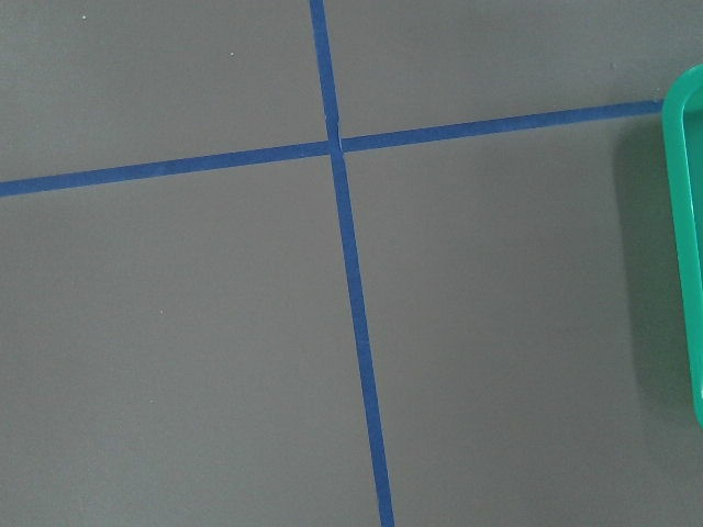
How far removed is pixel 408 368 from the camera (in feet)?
1.21

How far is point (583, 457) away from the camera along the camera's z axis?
37.4 centimetres

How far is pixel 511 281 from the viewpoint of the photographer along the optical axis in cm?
36.9

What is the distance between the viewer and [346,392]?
0.37m

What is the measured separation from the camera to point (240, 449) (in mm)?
364

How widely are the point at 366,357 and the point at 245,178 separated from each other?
0.15 m

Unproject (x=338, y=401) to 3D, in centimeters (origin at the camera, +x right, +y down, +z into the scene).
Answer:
(-0.9, 9.7, 36.6)

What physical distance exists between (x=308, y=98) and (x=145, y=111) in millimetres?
114

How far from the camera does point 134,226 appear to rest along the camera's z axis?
0.36 m

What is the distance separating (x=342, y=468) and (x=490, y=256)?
18.7 cm

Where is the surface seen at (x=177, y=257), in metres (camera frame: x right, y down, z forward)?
(-0.123, -0.006, 0.359)

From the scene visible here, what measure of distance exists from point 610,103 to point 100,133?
0.36m

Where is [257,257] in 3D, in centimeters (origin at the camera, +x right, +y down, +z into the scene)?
(-6.7, -0.6, 36.1)

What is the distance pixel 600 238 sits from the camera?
0.37 meters

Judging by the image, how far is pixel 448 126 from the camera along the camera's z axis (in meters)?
0.36

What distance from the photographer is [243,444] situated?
1.194 ft

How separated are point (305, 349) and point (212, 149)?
0.16 metres

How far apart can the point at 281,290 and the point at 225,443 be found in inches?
4.57
